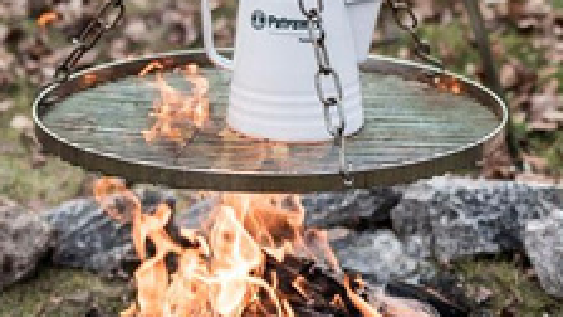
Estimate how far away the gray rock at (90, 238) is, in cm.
355.7
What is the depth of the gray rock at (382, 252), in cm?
337.9
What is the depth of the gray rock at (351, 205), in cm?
353.3
